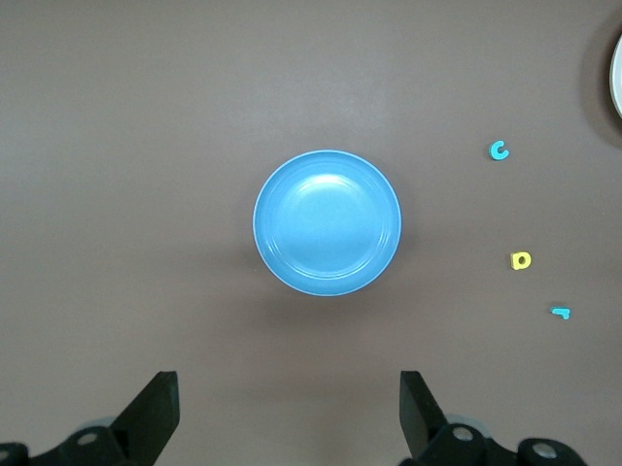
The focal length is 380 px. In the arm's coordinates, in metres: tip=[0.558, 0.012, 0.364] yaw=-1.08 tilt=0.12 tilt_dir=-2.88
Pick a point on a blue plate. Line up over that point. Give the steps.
Blue plate: pixel (327, 218)
Spot straight below the gripper: (313, 228)
Gap right in the image ≈ 0.019 m
Gap up in the image ≈ 0.012 m
Image right, in the arm's axes = (cos(yaw), sin(yaw)) = (cos(-1.08), sin(-1.08)) = (0.471, -0.882)
Image up, in the arm's axes = (-sin(yaw), cos(yaw)) = (0.882, 0.471)
Move = gap right × image right + gap up × image up = 0.019 × (0.471, -0.882) + 0.012 × (0.882, 0.471) = (0.020, -0.011) m
New position = tip + move = (0.558, 0.012) + (0.020, -0.011) = (0.578, 0.001) m
Length of the move = √(0.020² + (-0.011)²) = 0.023 m
Lined up before moving (within 0.02 m)? 0.023 ≥ 0.02, so no
